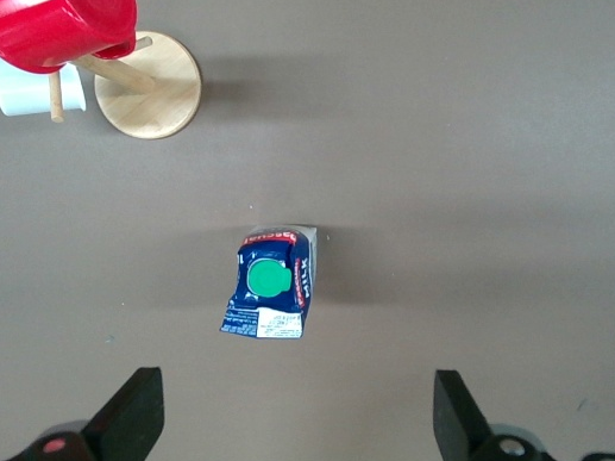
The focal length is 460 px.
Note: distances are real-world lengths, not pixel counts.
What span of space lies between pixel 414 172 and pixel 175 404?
431 mm

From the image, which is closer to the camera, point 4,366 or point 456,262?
point 456,262

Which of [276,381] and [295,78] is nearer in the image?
[295,78]

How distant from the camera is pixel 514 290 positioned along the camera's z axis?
0.576 meters

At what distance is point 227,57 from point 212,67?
0.022 m

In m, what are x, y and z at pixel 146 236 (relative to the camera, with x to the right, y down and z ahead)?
(-0.200, 0.007, 0.585)

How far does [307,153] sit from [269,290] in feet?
0.758

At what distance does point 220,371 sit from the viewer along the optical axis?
1.990 feet

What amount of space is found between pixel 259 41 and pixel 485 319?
446 mm

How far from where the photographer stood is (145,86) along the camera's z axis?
0.527 m

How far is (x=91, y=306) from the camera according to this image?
0.601 m

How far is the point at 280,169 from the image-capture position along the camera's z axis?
0.567 meters

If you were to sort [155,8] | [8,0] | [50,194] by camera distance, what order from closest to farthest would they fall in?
1. [8,0]
2. [155,8]
3. [50,194]

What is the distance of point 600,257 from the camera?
0.566m

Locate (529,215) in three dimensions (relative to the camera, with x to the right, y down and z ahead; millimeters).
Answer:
(278, -19, 562)

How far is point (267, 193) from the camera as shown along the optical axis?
22.52 inches

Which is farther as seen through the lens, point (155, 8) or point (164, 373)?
point (164, 373)

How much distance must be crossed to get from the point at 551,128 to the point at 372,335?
1.114 ft

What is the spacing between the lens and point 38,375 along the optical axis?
2.023 ft

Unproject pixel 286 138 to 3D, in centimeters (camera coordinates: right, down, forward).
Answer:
(-2.6, -11.2, 56.2)

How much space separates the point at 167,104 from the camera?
55.1 centimetres

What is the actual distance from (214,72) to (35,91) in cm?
20.8

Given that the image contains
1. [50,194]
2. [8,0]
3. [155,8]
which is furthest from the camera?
[50,194]
